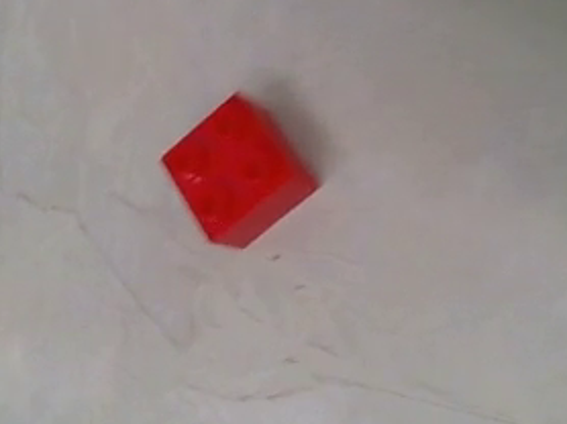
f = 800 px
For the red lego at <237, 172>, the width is 33 mm.
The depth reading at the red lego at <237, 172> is 223 mm.
